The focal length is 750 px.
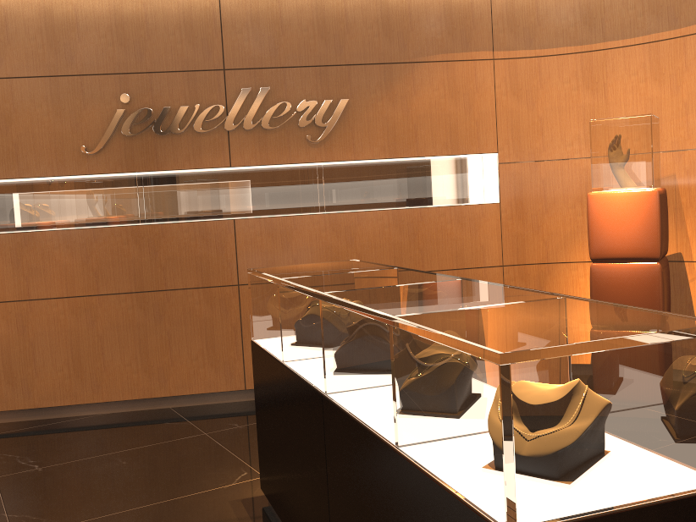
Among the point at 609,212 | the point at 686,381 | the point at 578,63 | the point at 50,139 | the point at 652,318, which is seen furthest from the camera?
the point at 578,63

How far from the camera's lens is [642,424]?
167 centimetres

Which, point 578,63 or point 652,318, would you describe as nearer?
point 652,318

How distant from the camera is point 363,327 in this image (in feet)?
7.51

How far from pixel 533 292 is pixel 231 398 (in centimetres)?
398

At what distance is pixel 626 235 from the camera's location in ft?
16.9

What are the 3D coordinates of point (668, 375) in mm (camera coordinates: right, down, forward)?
(705, 251, 1683)

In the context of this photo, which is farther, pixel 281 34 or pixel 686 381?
pixel 281 34

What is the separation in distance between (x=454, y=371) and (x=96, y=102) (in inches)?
182

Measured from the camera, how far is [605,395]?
163 centimetres

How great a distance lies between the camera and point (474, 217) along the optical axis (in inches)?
240

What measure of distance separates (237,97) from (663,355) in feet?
15.0

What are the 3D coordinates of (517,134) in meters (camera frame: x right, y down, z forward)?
(1.37, -1.03, 6.08)

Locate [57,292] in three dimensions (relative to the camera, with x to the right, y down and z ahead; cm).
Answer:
(-221, 24, 563)

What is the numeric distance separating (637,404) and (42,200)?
16.2 ft

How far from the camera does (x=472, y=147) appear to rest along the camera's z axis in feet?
19.8

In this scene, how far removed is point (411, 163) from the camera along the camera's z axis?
19.6 ft

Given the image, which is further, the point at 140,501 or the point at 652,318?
the point at 140,501

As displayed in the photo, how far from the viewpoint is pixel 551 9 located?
19.6ft

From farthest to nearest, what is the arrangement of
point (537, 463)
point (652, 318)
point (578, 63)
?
1. point (578, 63)
2. point (652, 318)
3. point (537, 463)

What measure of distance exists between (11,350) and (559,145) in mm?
4556

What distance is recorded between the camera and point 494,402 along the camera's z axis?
1572mm

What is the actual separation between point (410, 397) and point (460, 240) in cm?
419
